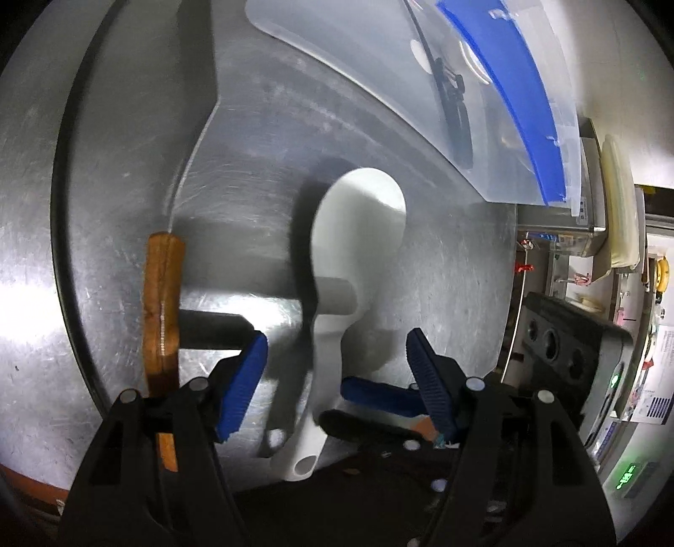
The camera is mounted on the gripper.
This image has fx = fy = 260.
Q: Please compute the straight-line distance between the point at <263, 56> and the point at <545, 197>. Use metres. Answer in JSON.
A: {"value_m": 0.273}
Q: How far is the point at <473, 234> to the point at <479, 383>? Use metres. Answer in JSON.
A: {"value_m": 0.274}
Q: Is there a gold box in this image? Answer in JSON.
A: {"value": false}
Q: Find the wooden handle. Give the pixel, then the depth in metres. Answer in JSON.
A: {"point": [162, 311], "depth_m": 0.076}
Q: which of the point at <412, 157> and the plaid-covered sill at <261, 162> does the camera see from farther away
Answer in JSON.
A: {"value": null}
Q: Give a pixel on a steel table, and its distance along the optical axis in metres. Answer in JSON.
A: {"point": [261, 126], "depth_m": 0.126}
